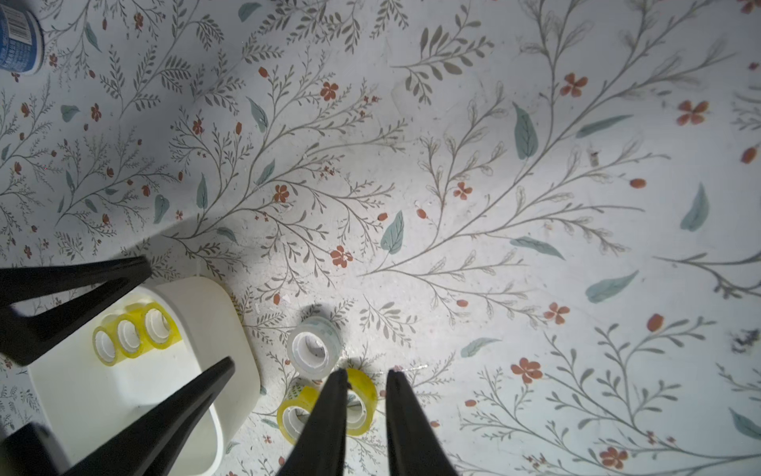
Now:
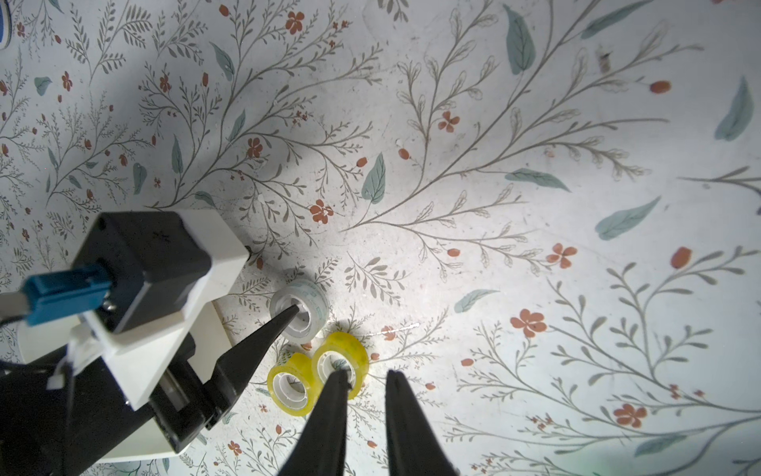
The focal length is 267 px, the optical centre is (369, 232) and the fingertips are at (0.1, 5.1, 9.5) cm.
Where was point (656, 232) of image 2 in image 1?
[635, 300]
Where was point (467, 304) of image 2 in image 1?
[472, 350]
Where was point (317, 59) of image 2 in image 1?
[347, 124]
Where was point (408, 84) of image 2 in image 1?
[428, 155]
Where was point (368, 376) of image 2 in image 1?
[376, 412]
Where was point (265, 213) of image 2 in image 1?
[286, 253]
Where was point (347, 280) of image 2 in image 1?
[362, 321]
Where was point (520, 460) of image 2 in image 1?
out of view
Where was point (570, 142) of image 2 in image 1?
[565, 219]
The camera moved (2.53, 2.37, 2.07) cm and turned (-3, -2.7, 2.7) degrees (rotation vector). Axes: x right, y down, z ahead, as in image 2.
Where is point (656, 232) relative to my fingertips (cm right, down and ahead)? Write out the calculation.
Match in image 1: (635, 300)
Lens distortion: small, but non-square pixels can throw off triangulation
Depth by eye ~ 14.6 cm
Right of the camera = (x - centre x) * depth / focal length = (656 - 369) * 14.6 / 267 = 15.7 cm
Down from the camera = (y - centre y) * depth / focal length = (232 - 232) * 14.6 / 267 = 0.0 cm
From the fingertips = (right, down, depth) - fingertips = (15.7, 0.0, 14.6) - (0.1, 5.1, 9.5) = (15.6, -5.1, 5.1) cm
Would closing now pinch that exact spot? no
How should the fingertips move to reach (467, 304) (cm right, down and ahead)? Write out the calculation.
Match in image 1: (472, 350)
Lens distortion: small, but non-square pixels can throw off triangulation
Depth by eye ~ 18.9 cm
Right of the camera ~ 6.9 cm
Down from the camera ~ 4.7 cm
From the fingertips = (right, down, depth) - fingertips = (6.9, 4.7, 18.9) - (0.1, 5.1, 9.5) = (6.8, -0.4, 9.4) cm
Would closing now pinch that exact spot? no
